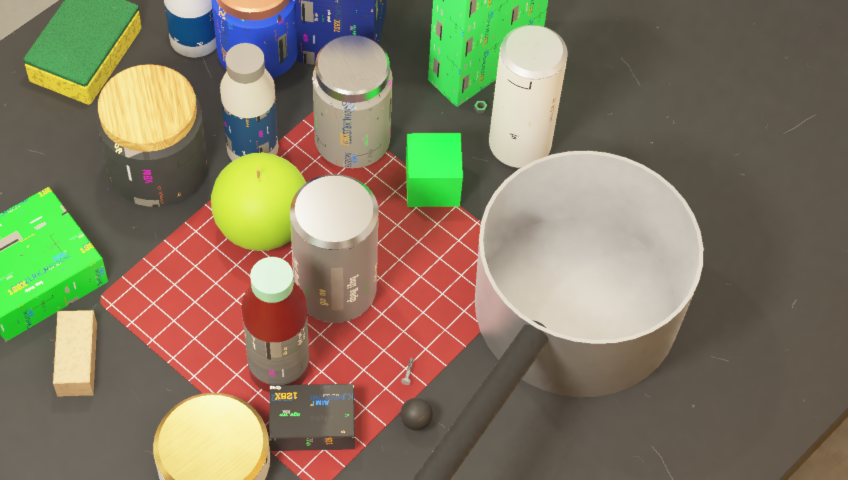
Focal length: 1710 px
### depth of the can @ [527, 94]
1.35 m.

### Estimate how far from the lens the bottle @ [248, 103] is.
1.36 m.

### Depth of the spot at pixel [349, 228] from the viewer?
1.26 m.

